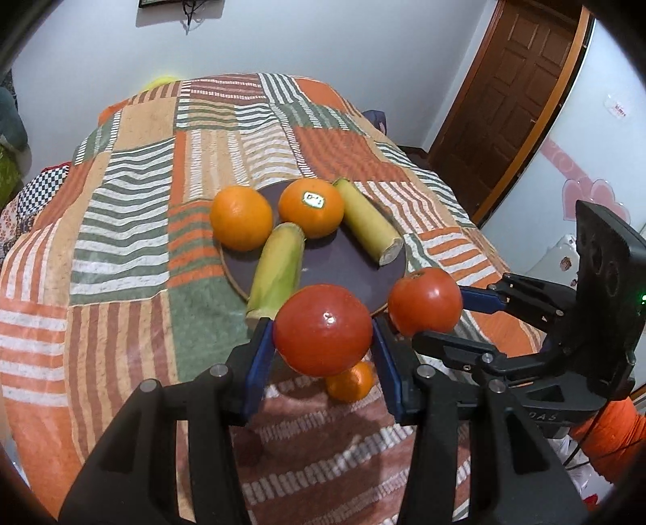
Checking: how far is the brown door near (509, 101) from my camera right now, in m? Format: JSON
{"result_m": 1.178}
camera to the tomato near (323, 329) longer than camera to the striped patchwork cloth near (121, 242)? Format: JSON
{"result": false}
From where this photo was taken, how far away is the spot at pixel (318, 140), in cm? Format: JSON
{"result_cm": 41.6}
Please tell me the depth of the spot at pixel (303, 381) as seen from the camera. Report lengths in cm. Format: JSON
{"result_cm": 17.1}
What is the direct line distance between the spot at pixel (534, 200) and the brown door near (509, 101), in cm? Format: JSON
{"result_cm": 101.4}
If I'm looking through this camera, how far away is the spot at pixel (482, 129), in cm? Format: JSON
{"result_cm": 147.7}
